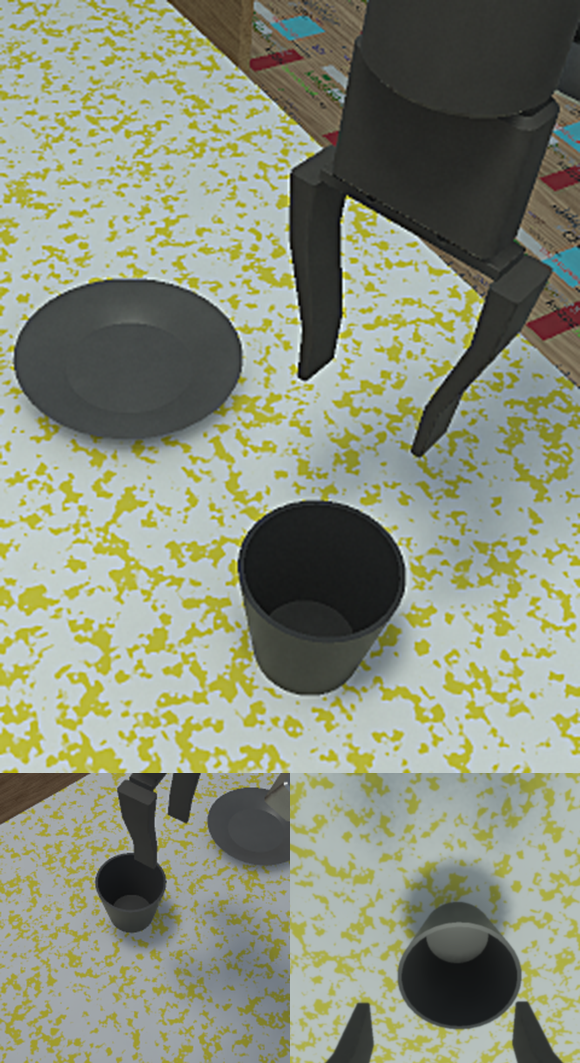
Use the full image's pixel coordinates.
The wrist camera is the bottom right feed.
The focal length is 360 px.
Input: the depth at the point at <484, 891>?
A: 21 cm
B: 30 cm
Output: B
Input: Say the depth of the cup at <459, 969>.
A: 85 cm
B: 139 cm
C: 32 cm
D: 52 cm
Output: C
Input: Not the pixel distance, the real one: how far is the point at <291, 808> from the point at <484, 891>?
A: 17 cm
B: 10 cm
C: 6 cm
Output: A
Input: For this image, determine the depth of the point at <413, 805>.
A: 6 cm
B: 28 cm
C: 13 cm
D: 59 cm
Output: B
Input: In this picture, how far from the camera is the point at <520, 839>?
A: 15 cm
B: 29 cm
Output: B
